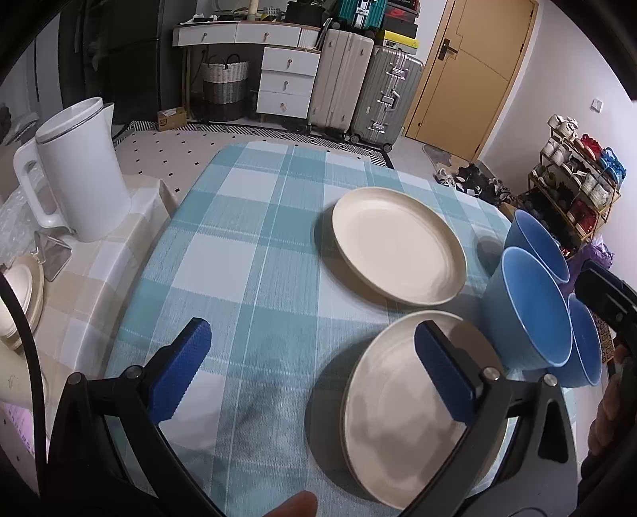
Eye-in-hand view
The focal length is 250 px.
Operator: Report the depth value at the spot at <438, 113>.
Robot: That's 2.03 m.
Operator: The spot at <452, 255> — depth?
Robot: Depth: 0.35 m.
Operator: Next: the spot at <480, 189> or the spot at <239, 450>, which is closer to the camera?
Robot: Pretty sure it's the spot at <239, 450>.
Operator: Quick one: the spot at <405, 103> nearer the lens than the spot at <245, 166>?
Robot: no
Operator: Report the depth value at the spot at <278, 127>.
Robot: The camera is 1.79 m from the spot at <278, 127>.
Operator: The spot at <452, 255> from the spot at <438, 113>, distance?
Robot: Close to 2.47 m.
